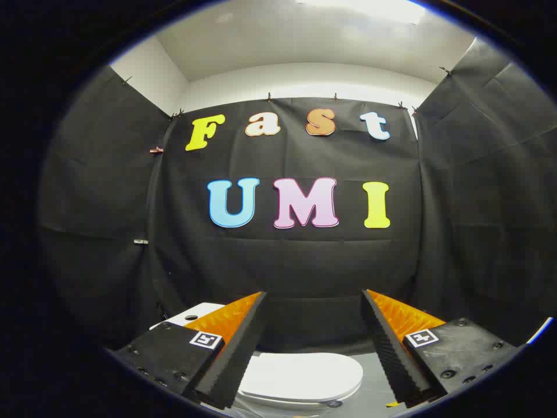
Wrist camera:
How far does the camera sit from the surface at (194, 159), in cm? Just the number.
122.1

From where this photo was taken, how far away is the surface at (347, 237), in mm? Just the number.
963

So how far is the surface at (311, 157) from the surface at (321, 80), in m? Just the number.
1.058

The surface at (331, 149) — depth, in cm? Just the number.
115.6

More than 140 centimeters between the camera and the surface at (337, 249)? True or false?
false

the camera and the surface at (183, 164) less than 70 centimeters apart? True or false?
false

